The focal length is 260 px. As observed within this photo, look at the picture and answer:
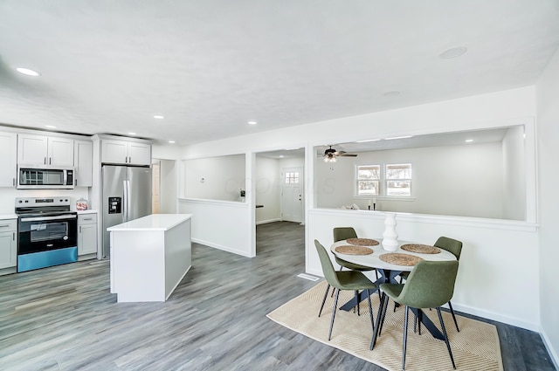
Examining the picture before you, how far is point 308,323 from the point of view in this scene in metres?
2.74

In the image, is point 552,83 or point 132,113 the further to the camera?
point 132,113

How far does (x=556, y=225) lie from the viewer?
2117 mm

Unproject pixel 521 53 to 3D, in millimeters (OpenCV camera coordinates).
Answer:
(1844, -1003, 1998)

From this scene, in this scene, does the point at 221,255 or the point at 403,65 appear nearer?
the point at 403,65

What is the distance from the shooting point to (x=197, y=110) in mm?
3521

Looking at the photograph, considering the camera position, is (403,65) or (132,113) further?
(132,113)

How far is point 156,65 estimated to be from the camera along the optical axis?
2.17 metres

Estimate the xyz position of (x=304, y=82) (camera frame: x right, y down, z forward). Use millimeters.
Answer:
(244, -1009, 2572)

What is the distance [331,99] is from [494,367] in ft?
9.41

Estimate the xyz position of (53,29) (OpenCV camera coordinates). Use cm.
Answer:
(-141, -98, 164)

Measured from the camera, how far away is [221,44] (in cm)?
185

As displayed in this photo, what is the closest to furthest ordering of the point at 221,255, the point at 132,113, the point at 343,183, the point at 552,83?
the point at 552,83 → the point at 132,113 → the point at 221,255 → the point at 343,183

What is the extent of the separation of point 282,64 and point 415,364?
2.66 metres

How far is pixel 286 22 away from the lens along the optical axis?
1593mm

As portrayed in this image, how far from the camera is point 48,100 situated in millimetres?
3045

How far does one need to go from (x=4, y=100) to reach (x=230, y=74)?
285cm

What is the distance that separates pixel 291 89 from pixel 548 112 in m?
2.27

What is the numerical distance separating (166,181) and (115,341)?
5.33 meters

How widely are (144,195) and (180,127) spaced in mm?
2017

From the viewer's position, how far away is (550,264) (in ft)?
7.40

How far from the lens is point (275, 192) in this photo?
1013cm

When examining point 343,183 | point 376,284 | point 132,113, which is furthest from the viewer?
point 343,183
